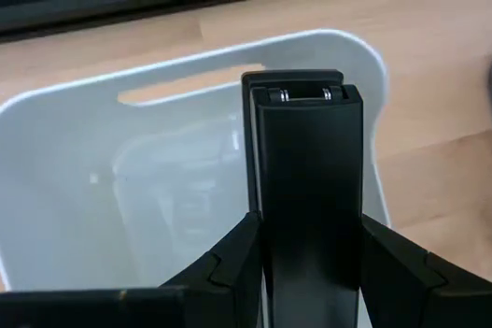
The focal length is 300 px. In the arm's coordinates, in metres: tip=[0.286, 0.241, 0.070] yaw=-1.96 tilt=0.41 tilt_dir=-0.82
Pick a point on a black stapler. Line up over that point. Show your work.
Black stapler: pixel (305, 140)
Where the gripper would land: (306, 223)
Offset right in the image ≈ -0.007 m
Offset up in the image ≈ 0.026 m
Image right, in the arm's axes = (cos(yaw), sin(yaw)) = (cos(-1.96), sin(-1.96)) = (-0.379, -0.925)
Image up, in the arm's axes = (-sin(yaw), cos(yaw)) = (0.925, -0.379)
Move = offset right × image right + offset up × image up = -0.007 × (-0.379, -0.925) + 0.026 × (0.925, -0.379) = (0.027, -0.003) m
New position = tip + move = (0.286, 0.241) + (0.027, -0.003) = (0.313, 0.238) m
Length of the move = √(0.027² + (-0.003)²) = 0.027 m
Lined up already (within 0.02 m)? 0.027 ≥ 0.02, so no
